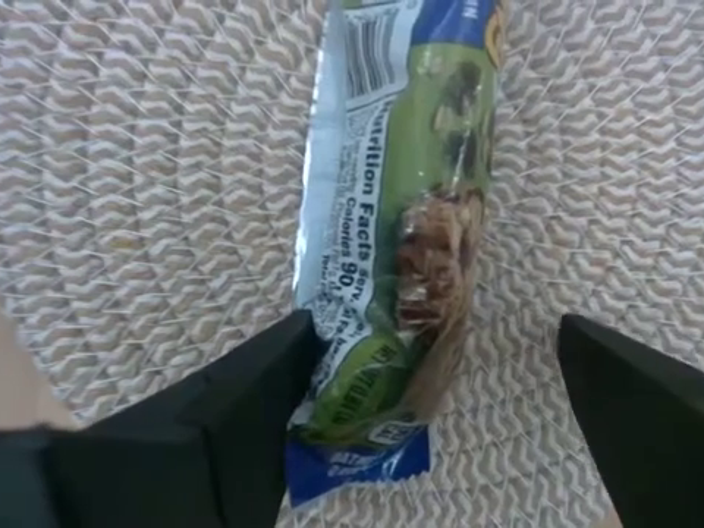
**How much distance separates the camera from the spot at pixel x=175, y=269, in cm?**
10.7

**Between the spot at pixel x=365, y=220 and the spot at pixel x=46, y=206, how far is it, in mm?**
71

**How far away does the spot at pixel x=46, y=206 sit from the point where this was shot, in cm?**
10.7

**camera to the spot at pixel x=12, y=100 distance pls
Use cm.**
10.5

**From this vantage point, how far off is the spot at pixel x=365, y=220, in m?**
0.083

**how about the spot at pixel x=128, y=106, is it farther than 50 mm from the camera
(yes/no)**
Yes.

